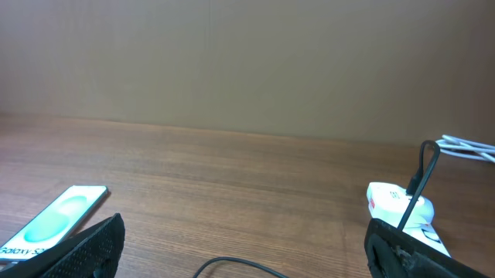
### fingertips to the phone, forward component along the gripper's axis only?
~18.9 centimeters

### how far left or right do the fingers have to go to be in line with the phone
left: 26.2 centimeters

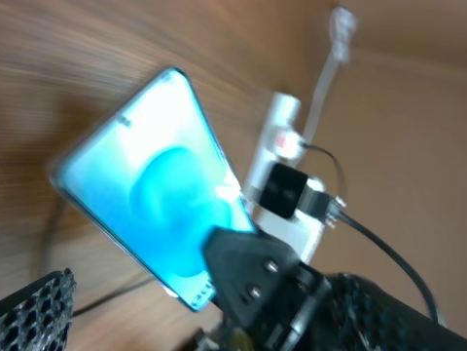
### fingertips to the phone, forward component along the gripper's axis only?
~5.5 centimeters

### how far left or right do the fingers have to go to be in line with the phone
left: 2.8 centimeters

